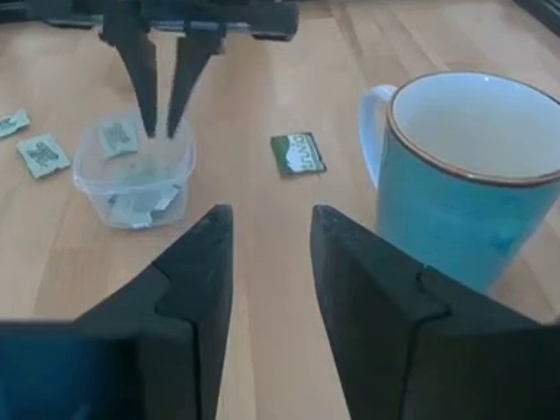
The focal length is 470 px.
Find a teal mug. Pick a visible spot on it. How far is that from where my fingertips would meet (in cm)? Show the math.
Where the fingertips would meet: pixel (274, 239), depth ≈ 10.9 cm
Teal mug: pixel (472, 160), depth ≈ 22.0 cm
Forward = object depth - fingertip depth = 22.0 - 10.9 = 11.1 cm
Right of the fingertips ≈ 10.4 cm
Down from the fingertips ≈ -1.8 cm
Total distance = √(forward² + right² + down²) = √(11.1² + 10.4² + (-1.8)²) = 15.3 cm
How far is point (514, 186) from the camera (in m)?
0.208
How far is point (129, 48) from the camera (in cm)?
31.7
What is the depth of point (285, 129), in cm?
43.6
